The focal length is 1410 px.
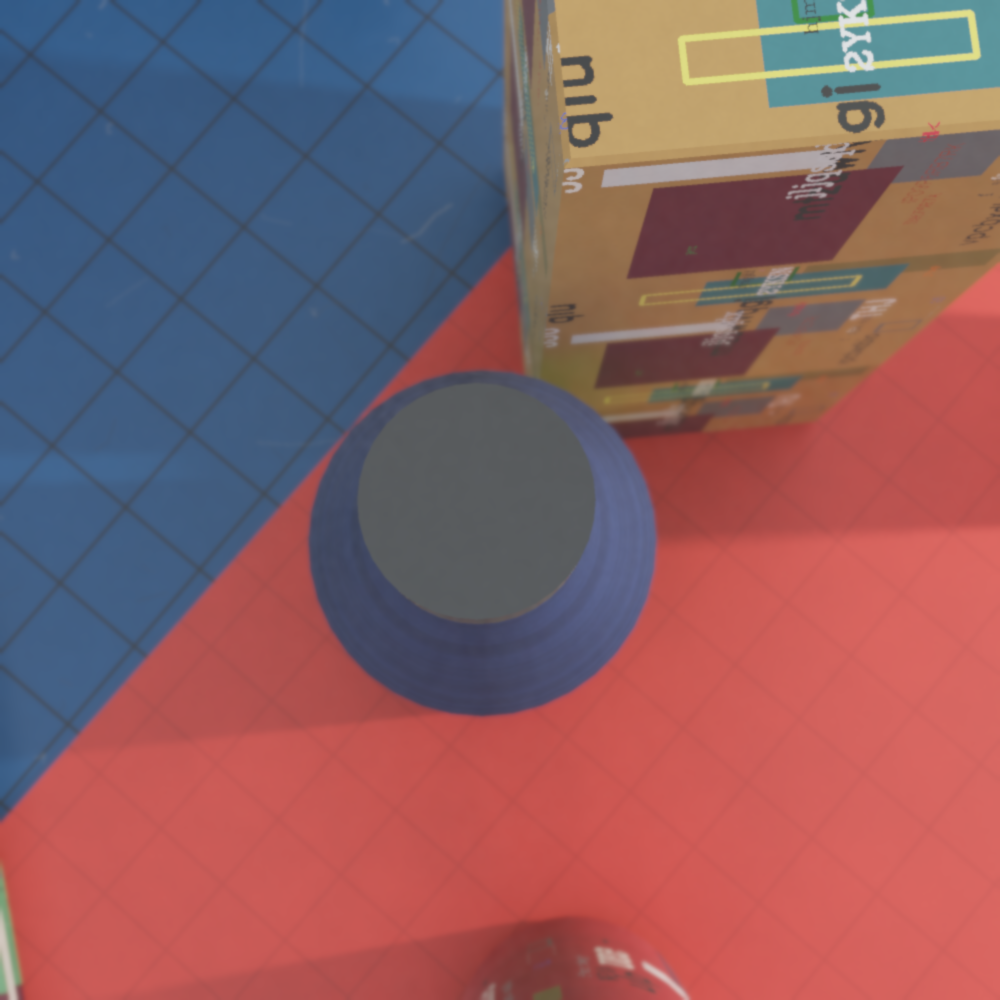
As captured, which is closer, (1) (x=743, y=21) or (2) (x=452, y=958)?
(1) (x=743, y=21)

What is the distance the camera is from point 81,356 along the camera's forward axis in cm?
34.5

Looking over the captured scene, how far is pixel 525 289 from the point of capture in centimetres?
29.1

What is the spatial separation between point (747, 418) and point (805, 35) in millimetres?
173

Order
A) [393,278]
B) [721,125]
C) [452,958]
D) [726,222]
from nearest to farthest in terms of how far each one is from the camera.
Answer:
[721,125]
[726,222]
[452,958]
[393,278]

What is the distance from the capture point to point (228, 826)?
1.077ft

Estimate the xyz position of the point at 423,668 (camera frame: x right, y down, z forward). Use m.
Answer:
(-0.011, 0.025, 0.211)

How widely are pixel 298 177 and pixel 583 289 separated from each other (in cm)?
16.4

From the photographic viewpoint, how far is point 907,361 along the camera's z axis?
343mm

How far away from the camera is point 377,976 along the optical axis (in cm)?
32.4

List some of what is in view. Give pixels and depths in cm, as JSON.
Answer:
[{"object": "bottle", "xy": [482, 543], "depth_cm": 17.7}]

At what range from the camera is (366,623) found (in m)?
0.212

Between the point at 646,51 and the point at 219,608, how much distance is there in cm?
20.9

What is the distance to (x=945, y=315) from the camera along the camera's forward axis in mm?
344

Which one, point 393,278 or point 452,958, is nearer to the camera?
point 452,958

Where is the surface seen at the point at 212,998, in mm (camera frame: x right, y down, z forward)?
(-66, 114, 323)

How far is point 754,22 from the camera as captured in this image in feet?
0.523

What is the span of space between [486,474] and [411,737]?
16.5cm
